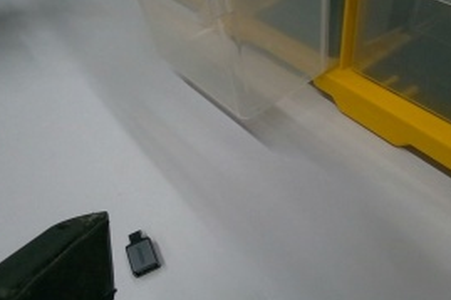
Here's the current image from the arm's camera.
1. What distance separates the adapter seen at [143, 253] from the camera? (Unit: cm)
About 19.7 cm from the camera.
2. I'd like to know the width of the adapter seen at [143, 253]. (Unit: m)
Around 0.016 m across.
